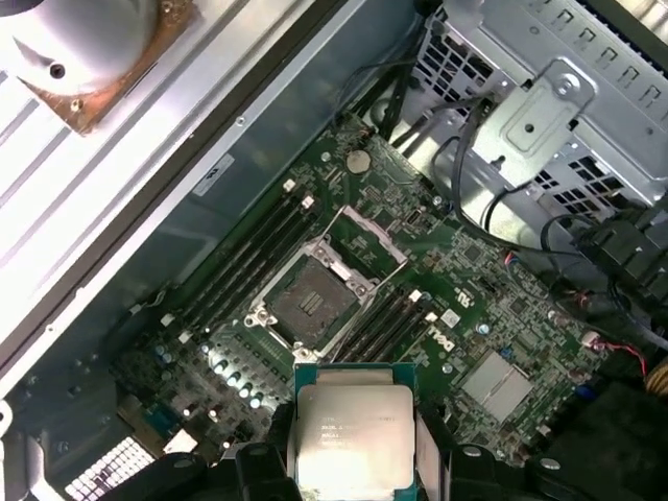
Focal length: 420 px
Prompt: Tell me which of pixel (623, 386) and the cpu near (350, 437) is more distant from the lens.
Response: Pixel (623, 386)

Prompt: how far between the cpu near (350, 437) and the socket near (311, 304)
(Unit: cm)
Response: 20.1 cm

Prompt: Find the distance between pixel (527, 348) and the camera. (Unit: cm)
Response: 34.6 cm

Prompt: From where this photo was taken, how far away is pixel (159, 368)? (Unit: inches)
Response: 13.8 in

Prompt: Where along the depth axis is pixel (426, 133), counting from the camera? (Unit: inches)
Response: 14.5 in

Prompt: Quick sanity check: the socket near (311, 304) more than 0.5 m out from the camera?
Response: No

